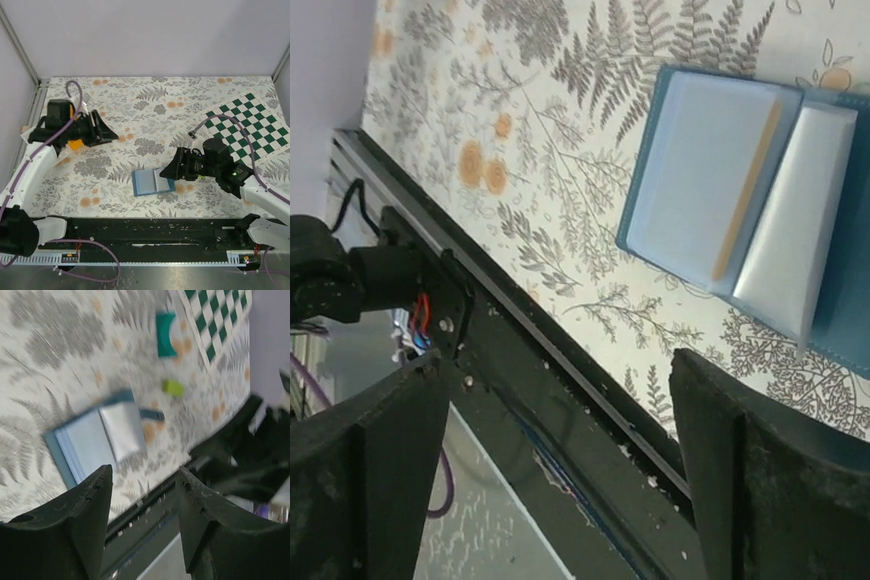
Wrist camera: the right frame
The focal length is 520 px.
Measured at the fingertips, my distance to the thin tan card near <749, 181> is 13.9 cm.
